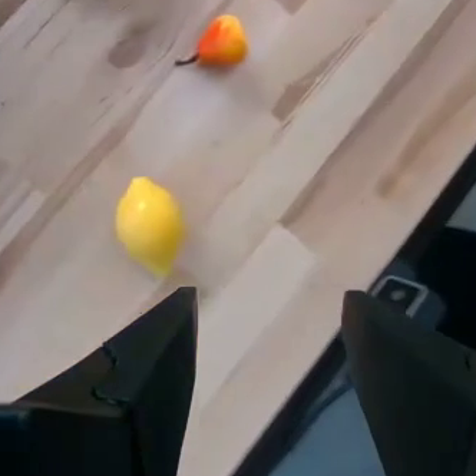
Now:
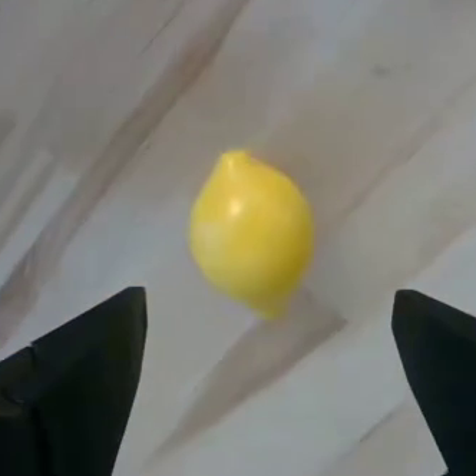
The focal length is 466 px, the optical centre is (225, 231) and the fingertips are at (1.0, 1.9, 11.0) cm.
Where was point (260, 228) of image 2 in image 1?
[156, 218]
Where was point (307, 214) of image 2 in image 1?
[181, 215]
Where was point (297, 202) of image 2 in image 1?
[176, 207]
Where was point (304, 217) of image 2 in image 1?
[179, 212]
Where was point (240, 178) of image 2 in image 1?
[144, 190]
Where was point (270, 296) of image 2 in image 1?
[165, 260]
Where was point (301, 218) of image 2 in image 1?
[178, 212]
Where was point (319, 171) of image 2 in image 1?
[187, 196]
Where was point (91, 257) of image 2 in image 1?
[50, 247]
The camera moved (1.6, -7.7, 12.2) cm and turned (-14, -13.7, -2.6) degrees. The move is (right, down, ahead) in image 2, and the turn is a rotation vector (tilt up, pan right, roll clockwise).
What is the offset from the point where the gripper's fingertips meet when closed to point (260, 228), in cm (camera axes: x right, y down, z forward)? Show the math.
In image 1: (156, 218)
Lens distortion: small
With the camera's turn undone = (156, 218) rotated by (14, 13.7, 2.6) degrees = (271, 100)
Parallax in y = 100 - 228 = -128 px
Pixels from centre = 100 - 231 = -131 px
Depth = (focal length * move down - pixels from centre * move ahead) / parallax = (466 * (-7.7) - (-131) * 12.2) / (-128) = (-3588.2 - (-1598.2)) / (-128) = -1990 / (-128) = 15.5 cm
Right of the camera = (x - centre x) * depth / focal length = (260 - 225) * 15.5 / 466 = 1.2 cm
Down from the camera = (y - centre y) * depth / focal length = (228 - 231) * 15.5 / 466 = -0.1 cm
From the fingertips = (right, down, depth) - fingertips = (1.2, -0.1, 15.5) - (1.0, 1.9, 11.0) = (0.2, -2.0, 4.5) cm
Between the fingers? no
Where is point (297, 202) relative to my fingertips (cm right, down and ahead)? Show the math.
In image 1: (176, 207)
Lens distortion: small
With the camera's turn undone = (176, 207) rotated by (14, 13.7, 2.6) degrees = (293, 88)
Parallax in y = 88 - 202 = -114 px
Pixels from centre = 88 - 231 = -143 px
Depth = (focal length * move down - pixels from centre * move ahead) / parallax = (466 * (-7.7) - (-143) * 12.2) / (-114) = (-3588.2 - (-1744.6)) / (-114) = -1843.6 / (-114) = 16.2 cm
Right of the camera = (x - centre x) * depth / focal length = (297 - 225) * 16.2 / 466 = 2.5 cm
Down from the camera = (y - centre y) * depth / focal length = (202 - 231) * 16.2 / 466 = -1.0 cm
From the fingertips = (right, down, depth) - fingertips = (2.5, -1.0, 16.2) - (1.0, 1.9, 11.0) = (1.5, -2.9, 5.2) cm
Between the fingers? no
